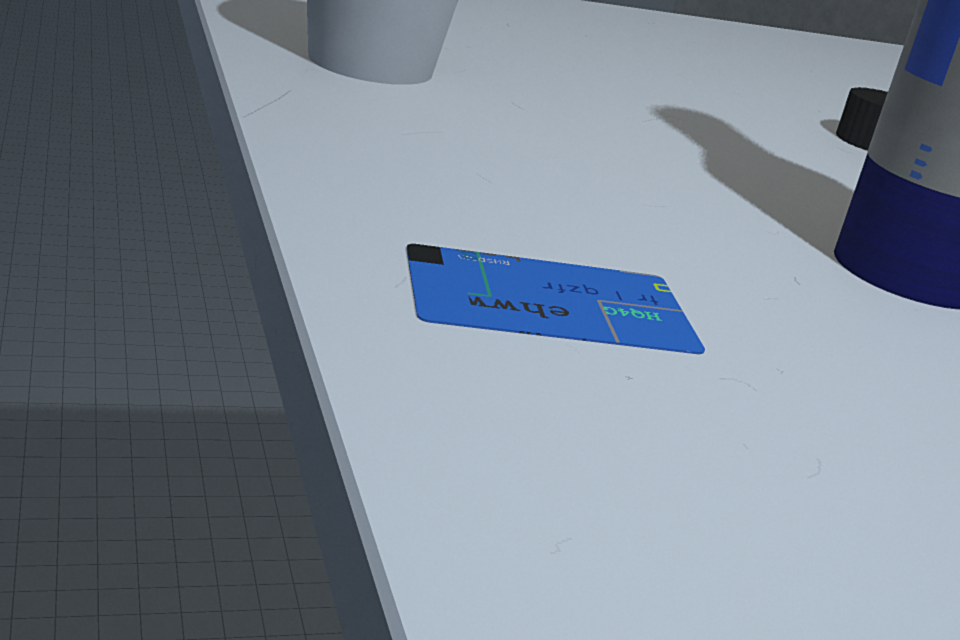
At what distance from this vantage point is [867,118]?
0.606m

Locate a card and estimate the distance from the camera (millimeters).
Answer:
(547, 299), 368 millimeters

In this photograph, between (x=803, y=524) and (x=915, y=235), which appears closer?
(x=803, y=524)

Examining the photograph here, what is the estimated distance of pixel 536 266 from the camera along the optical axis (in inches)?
15.35

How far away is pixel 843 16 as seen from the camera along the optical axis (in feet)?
16.276

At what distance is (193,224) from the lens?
265.0 cm

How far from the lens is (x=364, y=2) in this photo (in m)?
0.530

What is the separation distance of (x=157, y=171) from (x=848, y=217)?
8.592 feet

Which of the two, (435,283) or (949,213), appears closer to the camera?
(435,283)

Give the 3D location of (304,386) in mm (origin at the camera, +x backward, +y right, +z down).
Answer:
(-312, -45, 17)

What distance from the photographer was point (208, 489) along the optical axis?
1.796 meters

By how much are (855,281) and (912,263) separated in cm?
2.1

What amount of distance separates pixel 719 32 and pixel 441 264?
51.3 cm

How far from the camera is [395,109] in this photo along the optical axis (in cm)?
51.9

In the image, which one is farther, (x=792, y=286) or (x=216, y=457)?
(x=216, y=457)

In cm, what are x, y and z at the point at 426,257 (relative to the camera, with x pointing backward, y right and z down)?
(-37.9, -1.7, -2.0)

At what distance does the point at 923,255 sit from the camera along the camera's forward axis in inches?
16.66

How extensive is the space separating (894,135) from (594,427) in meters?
0.189
